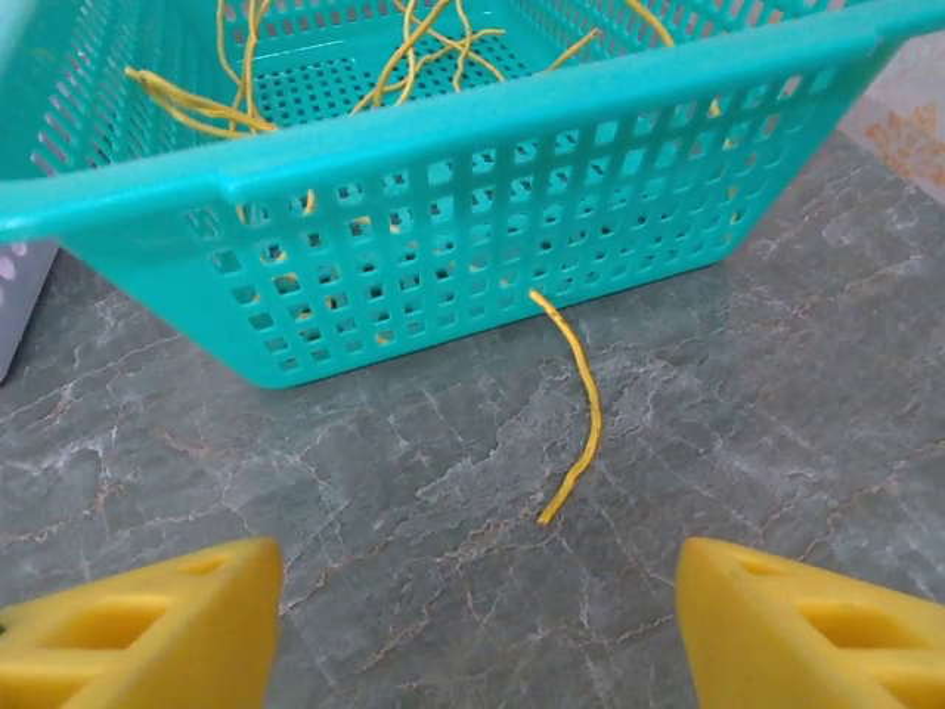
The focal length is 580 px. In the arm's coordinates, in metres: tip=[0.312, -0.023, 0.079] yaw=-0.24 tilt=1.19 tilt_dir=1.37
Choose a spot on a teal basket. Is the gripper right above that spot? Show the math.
Teal basket: at (488, 177)
Going straight down, the gripper lands at: (503, 667)
Error right in the image ≈ 0.003 m
Error up in the image ≈ 0.089 m
Image right, in the arm's axes = (cos(yaw), sin(yaw)) = (cos(-0.24), sin(-0.24)) = (0.971, -0.238)
Image up, in the arm's axes = (-sin(yaw), cos(yaw)) = (0.238, 0.971)
Move = error right · image right + error up · image up = 0.003 · (0.971, -0.238) + 0.089 · (0.238, 0.971) = (0.024, 0.086) m
New position = tip + move = (0.312, -0.023) + (0.024, 0.086) = (0.336, 0.063) m
Distance to move = √(0.024² + 0.086²) = 0.089 m
Lined up (within 0.02 m)? 0.089 ≥ 0.02, so no
